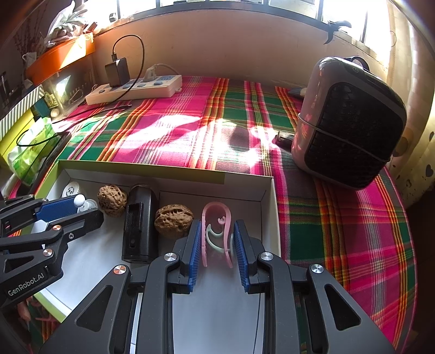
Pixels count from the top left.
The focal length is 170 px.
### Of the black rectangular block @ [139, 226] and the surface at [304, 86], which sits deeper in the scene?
the surface at [304, 86]

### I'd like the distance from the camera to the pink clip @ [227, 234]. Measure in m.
0.114 metres

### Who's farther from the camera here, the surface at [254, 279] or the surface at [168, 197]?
the surface at [168, 197]

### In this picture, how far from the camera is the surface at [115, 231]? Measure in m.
0.127 metres

